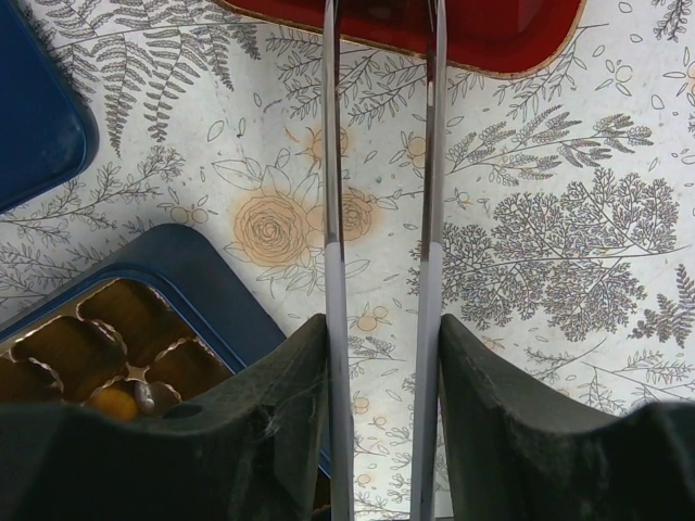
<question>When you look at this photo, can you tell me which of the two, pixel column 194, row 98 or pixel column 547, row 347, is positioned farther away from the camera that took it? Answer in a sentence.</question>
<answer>The farther one is pixel column 547, row 347.</answer>
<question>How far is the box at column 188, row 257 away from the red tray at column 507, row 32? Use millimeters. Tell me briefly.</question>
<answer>Best guess: 186 millimetres.</answer>
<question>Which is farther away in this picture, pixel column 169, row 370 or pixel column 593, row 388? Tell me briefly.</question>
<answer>Pixel column 593, row 388, by depth.</answer>
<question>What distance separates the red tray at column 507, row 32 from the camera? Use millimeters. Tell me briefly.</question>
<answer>Roughly 212 millimetres from the viewpoint.</answer>
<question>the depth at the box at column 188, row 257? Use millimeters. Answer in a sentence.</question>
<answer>I'd say 236 millimetres.</answer>
